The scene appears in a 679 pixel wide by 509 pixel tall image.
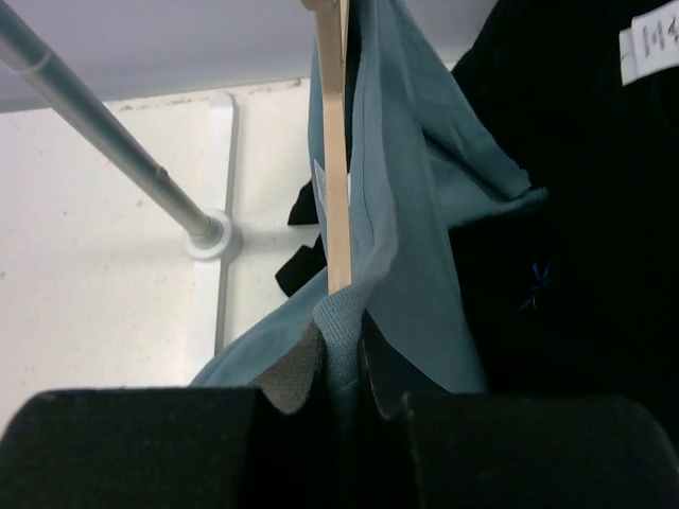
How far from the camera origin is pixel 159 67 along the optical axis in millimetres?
545

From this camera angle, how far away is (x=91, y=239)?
483 mm

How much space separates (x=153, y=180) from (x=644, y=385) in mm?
353

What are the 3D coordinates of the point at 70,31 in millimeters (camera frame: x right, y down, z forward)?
(-335, -278, 498)

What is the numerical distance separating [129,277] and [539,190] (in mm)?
418

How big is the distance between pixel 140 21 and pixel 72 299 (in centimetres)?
33.2

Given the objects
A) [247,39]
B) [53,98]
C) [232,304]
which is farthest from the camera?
[247,39]

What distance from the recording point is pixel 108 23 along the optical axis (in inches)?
19.18

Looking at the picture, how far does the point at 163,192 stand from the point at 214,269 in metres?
0.109

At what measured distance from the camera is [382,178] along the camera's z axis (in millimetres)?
160

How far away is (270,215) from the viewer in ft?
1.505

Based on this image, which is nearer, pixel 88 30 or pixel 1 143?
pixel 88 30

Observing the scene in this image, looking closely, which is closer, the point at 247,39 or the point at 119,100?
the point at 247,39

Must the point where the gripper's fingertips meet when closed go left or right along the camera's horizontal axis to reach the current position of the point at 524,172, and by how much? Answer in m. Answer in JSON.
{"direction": "right", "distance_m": 0.136}

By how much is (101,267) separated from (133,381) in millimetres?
139

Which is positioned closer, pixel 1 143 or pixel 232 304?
pixel 232 304

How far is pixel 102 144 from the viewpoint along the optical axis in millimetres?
272

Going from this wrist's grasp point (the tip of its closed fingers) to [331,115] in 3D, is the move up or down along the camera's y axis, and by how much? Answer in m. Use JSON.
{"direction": "up", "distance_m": 0.069}

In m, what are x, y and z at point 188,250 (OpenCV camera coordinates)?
(-0.164, -0.011, 0.428)

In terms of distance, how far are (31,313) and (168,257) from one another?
16.7 cm

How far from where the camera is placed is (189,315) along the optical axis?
43.2 centimetres

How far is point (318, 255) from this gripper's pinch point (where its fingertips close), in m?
0.274

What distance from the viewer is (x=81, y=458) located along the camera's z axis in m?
0.031

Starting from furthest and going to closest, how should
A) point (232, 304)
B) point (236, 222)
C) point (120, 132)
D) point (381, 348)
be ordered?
point (236, 222) → point (232, 304) → point (120, 132) → point (381, 348)

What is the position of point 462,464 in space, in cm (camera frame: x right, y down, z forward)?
(0.8, 1.5, 3.0)

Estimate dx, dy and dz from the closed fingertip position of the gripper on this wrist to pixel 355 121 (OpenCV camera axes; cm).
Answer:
(0.4, -7.2, 1.1)

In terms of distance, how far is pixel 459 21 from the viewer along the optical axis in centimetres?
46.4
